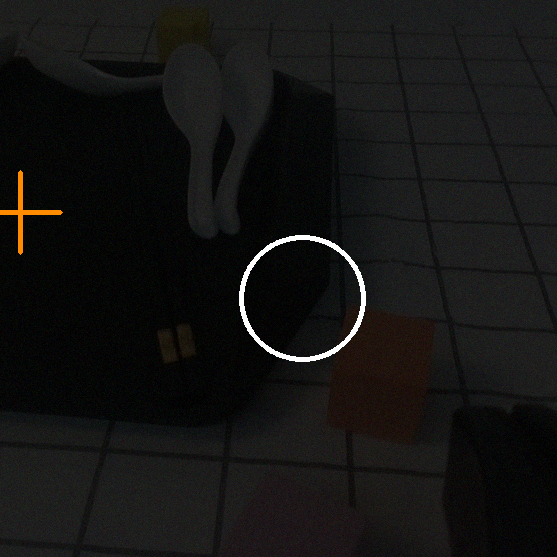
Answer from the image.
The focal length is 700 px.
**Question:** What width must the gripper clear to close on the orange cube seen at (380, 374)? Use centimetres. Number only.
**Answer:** 3.5

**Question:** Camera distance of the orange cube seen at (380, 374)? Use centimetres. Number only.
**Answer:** 26.3

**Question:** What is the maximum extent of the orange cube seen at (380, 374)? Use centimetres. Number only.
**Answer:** 5.0

